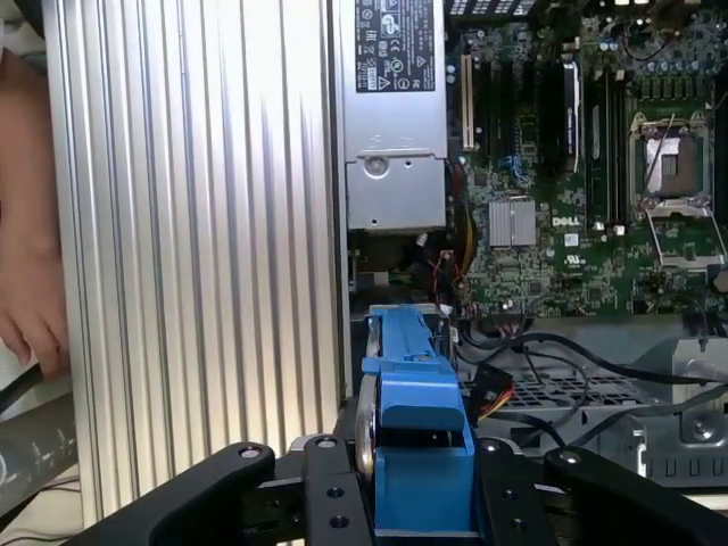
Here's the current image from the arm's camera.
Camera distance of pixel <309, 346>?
About 0.470 meters from the camera.
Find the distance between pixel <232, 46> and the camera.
It's 0.456 meters away.
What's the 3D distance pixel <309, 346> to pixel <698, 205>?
Best guess: 0.404 meters.
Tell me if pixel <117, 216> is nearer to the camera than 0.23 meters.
No.
